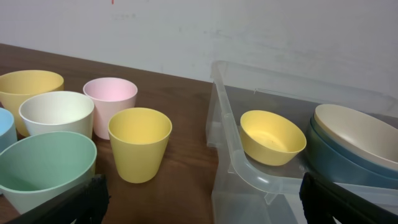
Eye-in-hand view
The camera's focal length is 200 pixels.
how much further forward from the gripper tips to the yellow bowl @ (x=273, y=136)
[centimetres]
roughly 27.4 centimetres
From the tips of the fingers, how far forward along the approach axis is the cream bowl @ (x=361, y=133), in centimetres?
roughly 26.8 centimetres
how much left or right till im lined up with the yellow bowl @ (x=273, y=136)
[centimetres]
right by 14.7 centimetres
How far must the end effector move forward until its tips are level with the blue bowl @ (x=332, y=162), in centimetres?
roughly 17.9 centimetres
